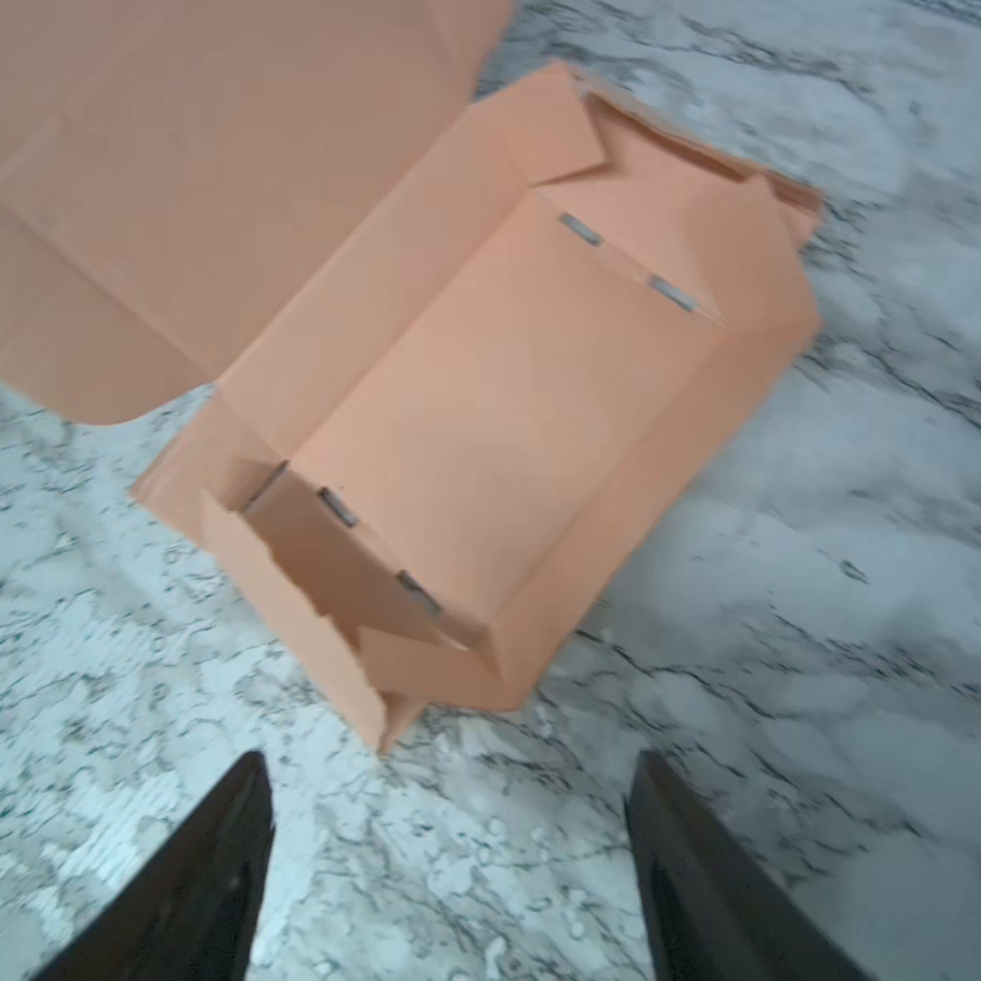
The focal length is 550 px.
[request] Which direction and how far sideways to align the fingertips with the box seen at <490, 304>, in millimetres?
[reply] Close to 11 millimetres right.
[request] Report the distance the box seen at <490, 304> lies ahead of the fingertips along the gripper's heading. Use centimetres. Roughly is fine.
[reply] Something like 16 centimetres.
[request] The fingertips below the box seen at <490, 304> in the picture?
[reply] Yes.
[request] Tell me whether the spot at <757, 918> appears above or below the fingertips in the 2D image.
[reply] The spot at <757, 918> appears below the fingertips in the 2D image.
